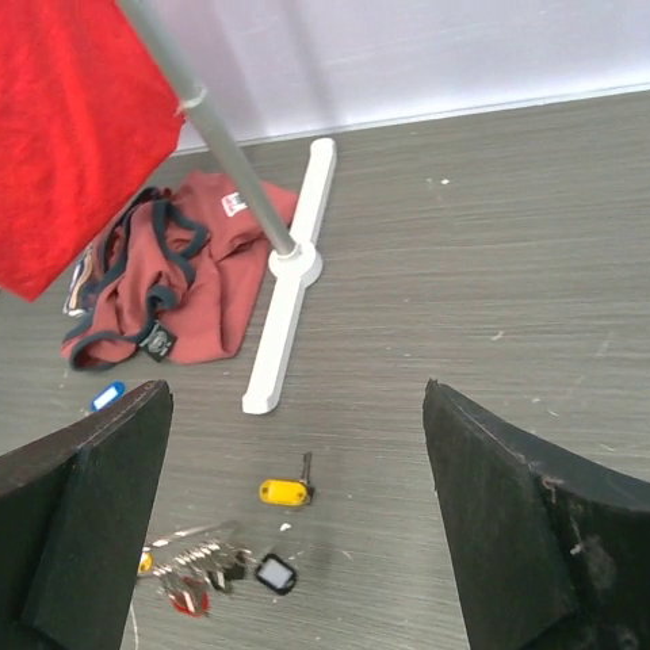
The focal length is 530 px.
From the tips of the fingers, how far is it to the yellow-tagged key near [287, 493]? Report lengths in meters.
0.381 meters

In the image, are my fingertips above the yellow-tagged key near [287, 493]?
yes

